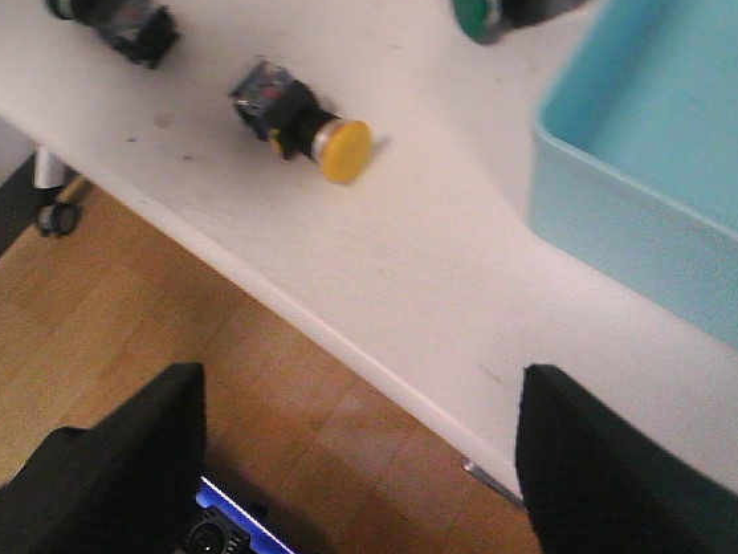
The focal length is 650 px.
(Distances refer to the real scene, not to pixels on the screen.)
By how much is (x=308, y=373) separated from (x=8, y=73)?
742 millimetres

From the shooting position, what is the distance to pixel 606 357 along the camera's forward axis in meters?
0.32

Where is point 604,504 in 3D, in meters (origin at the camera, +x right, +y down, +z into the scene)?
(0.030, 0.029, 0.085)

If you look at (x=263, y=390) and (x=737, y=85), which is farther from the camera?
(x=263, y=390)

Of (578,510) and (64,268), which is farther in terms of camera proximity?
(64,268)

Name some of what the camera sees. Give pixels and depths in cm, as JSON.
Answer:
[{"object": "yellow button", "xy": [304, 125], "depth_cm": 35.9}]

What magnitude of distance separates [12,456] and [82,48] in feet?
3.01

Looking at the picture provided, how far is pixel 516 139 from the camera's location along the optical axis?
1.217 feet

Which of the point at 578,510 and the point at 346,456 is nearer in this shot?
the point at 578,510

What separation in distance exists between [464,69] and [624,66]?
92 mm

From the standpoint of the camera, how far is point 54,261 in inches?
48.33

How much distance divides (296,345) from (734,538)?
1059mm

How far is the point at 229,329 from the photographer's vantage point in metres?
1.14

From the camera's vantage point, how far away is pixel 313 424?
1065 mm

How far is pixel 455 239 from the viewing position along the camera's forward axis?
13.93 inches

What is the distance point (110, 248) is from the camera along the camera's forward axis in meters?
1.22

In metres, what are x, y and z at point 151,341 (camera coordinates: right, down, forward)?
(-0.382, 0.113, 1.151)

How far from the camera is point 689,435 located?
0.31m
